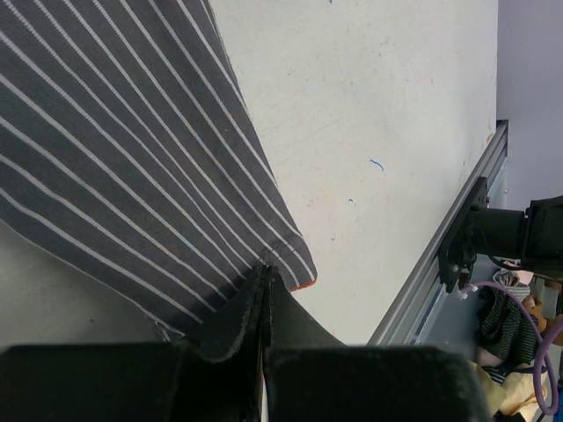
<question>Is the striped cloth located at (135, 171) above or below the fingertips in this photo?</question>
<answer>Above.</answer>
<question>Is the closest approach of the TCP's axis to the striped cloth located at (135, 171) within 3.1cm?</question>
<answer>No.</answer>
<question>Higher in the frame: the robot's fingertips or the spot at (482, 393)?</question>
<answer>The robot's fingertips.</answer>
